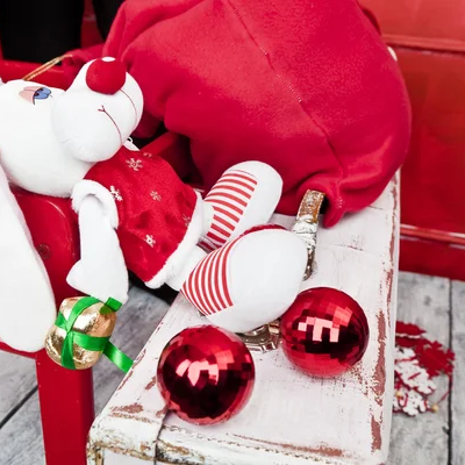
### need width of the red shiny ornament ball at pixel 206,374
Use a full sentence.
A gripper closing on the red shiny ornament ball at pixel 206,374 needs an opening of about 7.6 cm.

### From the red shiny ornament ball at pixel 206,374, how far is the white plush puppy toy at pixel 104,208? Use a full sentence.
The vector from the red shiny ornament ball at pixel 206,374 to the white plush puppy toy at pixel 104,208 has a length of 21.8 cm.

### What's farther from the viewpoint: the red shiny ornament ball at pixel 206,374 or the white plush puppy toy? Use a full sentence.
Ranking the red shiny ornament ball at pixel 206,374 and the white plush puppy toy by depth, the farther comes out as the white plush puppy toy.

